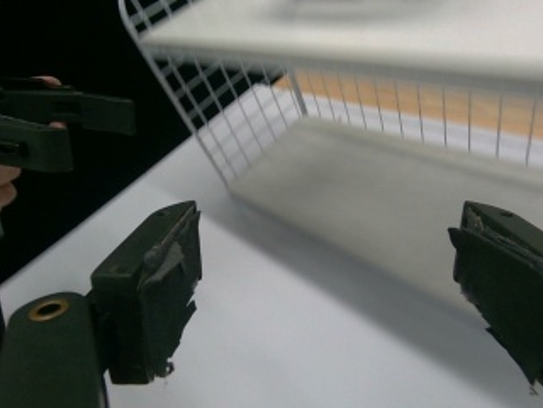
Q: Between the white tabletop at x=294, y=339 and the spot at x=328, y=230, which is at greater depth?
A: The spot at x=328, y=230.
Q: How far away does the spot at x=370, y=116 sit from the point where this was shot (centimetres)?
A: 46.5 cm.
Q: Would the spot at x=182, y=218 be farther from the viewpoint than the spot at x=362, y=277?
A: No.
